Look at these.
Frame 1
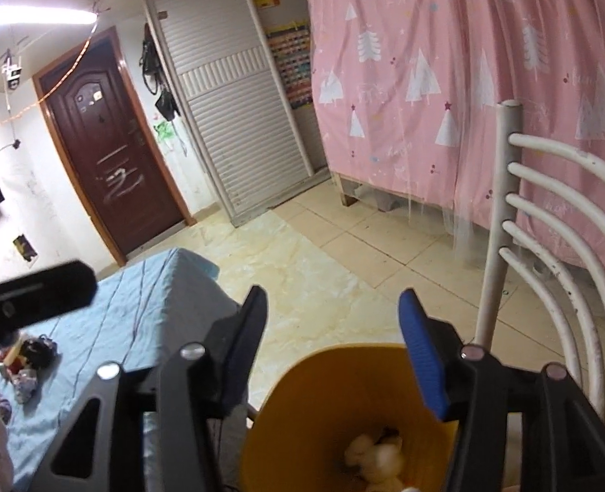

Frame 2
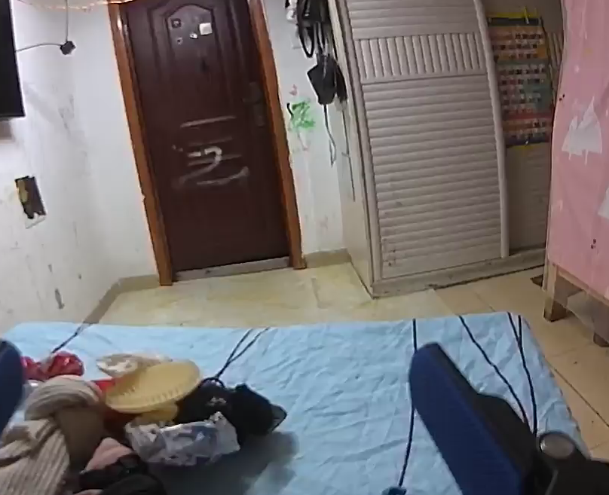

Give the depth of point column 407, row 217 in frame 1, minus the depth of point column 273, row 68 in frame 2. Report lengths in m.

-0.94 metres

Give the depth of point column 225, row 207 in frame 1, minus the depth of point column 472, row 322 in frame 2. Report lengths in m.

1.81 metres

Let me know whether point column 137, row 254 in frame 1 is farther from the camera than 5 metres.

No

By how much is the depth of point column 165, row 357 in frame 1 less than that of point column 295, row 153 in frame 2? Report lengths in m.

2.42 metres

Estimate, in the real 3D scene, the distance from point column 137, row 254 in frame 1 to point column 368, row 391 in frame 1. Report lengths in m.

2.84 metres

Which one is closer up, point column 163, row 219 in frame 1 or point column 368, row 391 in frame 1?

Point column 368, row 391 in frame 1

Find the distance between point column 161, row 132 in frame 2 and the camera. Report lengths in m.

2.63 metres

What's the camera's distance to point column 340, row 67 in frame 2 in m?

2.02 metres

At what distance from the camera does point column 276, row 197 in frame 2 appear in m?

2.83 metres

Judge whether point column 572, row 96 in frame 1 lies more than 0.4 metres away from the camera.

Yes

